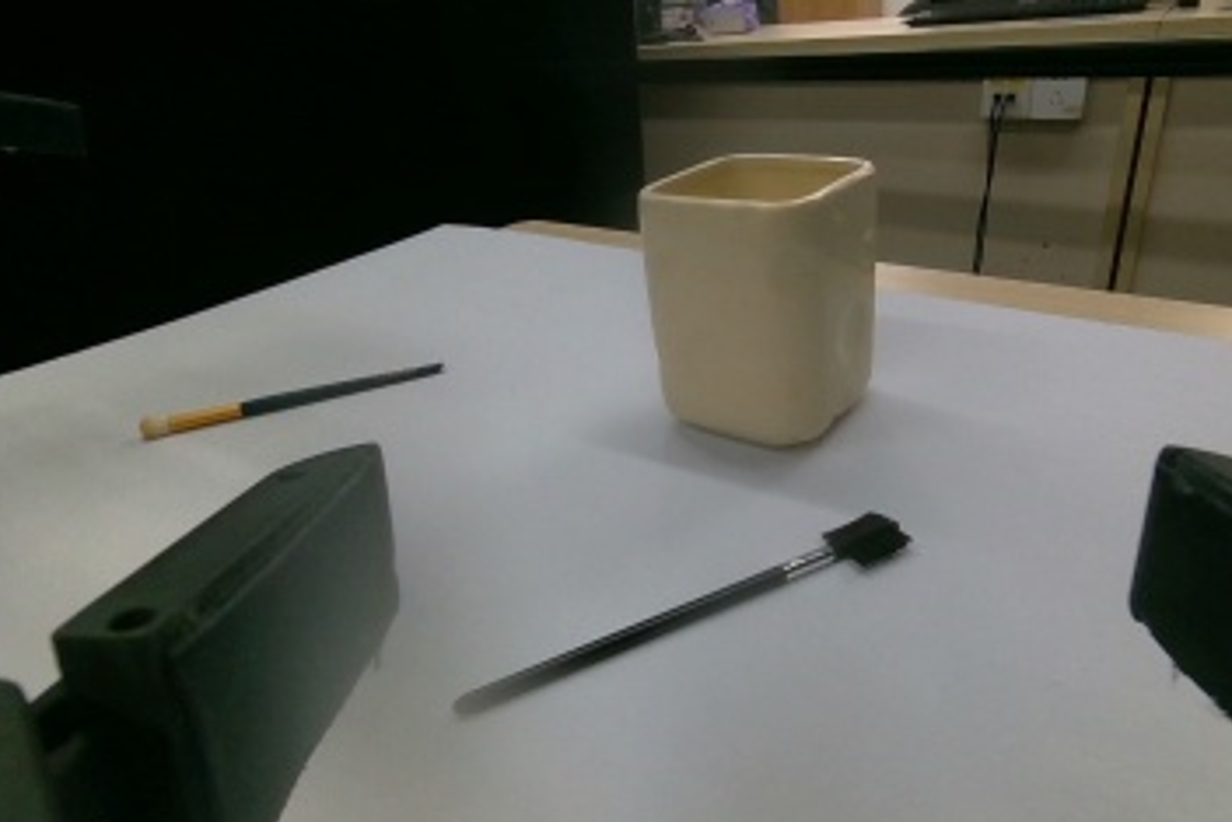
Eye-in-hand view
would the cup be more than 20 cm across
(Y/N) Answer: N.
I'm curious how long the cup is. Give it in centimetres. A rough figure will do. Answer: About 14 cm.
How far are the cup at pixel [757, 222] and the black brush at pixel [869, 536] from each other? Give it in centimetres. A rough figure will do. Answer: About 12 cm.
